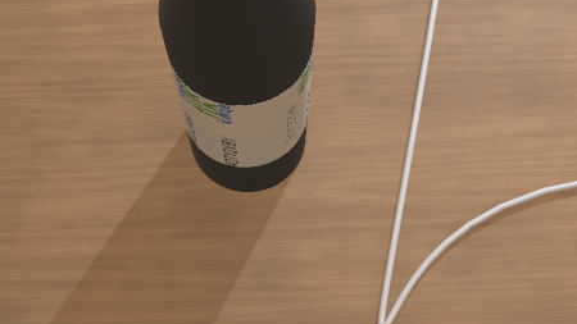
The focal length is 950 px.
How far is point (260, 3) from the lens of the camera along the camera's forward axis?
1.086 feet

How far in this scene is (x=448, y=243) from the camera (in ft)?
1.565

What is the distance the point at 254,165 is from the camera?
0.450m

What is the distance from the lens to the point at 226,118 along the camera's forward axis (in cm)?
39.3

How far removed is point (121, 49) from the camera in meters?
0.513

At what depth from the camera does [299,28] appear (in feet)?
1.164

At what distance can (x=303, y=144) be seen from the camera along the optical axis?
0.478m
